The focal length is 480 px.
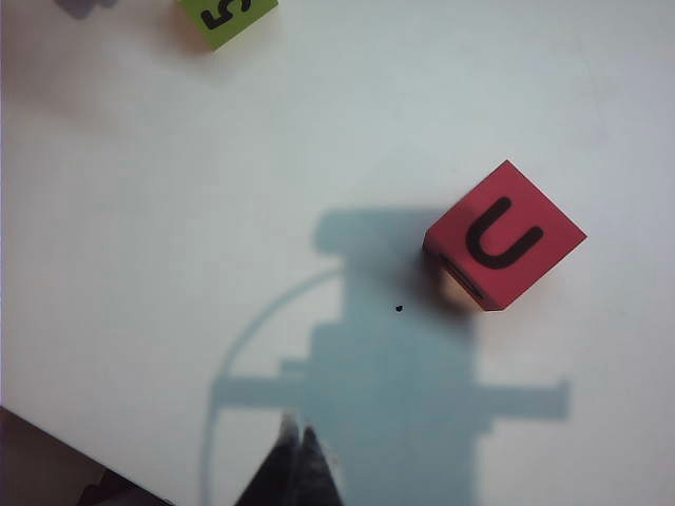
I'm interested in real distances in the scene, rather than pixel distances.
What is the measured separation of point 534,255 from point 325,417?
141 millimetres

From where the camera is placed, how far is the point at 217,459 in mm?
270

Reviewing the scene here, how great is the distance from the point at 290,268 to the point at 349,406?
85 mm

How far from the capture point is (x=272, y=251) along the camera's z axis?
0.284 meters

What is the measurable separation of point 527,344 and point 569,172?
0.323ft

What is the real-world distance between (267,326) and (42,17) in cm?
26.4

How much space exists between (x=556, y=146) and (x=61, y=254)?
0.303 meters

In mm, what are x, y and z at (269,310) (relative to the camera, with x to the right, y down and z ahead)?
(-43, 34, 279)

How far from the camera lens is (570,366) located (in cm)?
25.5

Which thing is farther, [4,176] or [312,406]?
[4,176]

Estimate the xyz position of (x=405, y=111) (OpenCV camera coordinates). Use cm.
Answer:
(3.7, -8.4, 28.6)

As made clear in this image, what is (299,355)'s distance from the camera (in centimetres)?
27.3

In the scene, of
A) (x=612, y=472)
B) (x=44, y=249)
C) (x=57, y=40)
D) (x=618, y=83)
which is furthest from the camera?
(x=57, y=40)

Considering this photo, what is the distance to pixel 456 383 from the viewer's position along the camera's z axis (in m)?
0.261

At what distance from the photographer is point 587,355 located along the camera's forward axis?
25.5cm

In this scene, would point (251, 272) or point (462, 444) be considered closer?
point (462, 444)

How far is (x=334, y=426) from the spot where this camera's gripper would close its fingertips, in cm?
18.0

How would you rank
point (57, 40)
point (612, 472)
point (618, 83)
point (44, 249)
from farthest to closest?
1. point (57, 40)
2. point (44, 249)
3. point (618, 83)
4. point (612, 472)

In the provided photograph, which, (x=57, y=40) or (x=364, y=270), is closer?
(x=364, y=270)

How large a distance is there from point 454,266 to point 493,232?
1.04 inches

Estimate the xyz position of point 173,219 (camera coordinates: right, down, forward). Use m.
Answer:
(-0.104, -0.019, 0.294)

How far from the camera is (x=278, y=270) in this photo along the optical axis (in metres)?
0.281

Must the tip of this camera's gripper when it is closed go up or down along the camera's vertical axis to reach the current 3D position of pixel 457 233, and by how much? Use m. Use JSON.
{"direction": "up", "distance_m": 0.046}

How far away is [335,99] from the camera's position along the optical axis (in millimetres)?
293

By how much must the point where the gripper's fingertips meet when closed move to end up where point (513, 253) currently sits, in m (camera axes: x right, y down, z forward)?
(0.086, -0.036, 0.122)

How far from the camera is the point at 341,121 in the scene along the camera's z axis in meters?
0.290

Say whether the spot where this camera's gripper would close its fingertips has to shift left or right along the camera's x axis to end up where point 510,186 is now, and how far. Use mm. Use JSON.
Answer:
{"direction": "right", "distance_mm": 86}
